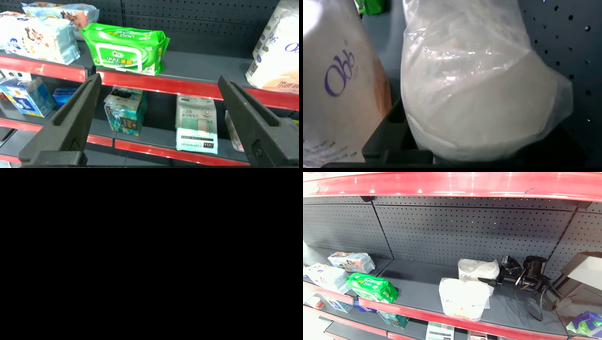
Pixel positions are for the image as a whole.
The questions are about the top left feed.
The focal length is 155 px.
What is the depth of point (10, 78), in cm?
66.9
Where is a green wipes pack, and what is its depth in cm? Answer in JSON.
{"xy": [126, 46], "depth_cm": 34.8}
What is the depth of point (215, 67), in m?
0.441
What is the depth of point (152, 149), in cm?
70.1
